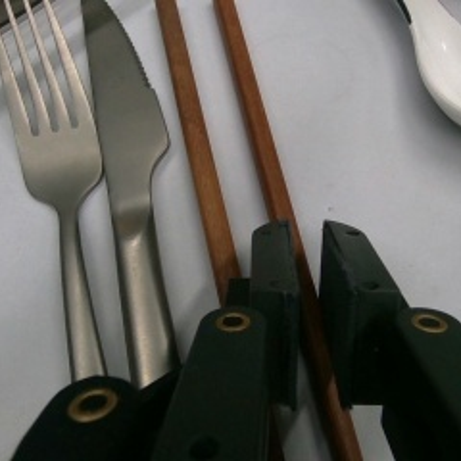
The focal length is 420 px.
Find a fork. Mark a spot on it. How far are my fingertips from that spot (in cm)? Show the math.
Where the fingertips would meet: at (304, 258), depth ≈ 11.4 cm
Fork: at (58, 141), depth ≈ 12.8 cm
Ahead = object depth - fingertip depth = 12.8 - 11.4 = 1.4 cm
Right of the fingertips ≈ -7.5 cm
Down from the fingertips ≈ -3.5 cm
Straight-line distance = √(ahead² + right² + down²) = √(1.4² + (-7.5)² + (-3.5)²) = 8.4 cm
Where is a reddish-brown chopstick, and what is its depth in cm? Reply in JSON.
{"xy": [191, 114], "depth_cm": 13.5}
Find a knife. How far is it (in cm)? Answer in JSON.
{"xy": [135, 139], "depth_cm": 13.1}
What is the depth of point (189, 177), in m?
0.13
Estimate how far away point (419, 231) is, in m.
0.12
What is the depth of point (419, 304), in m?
0.11
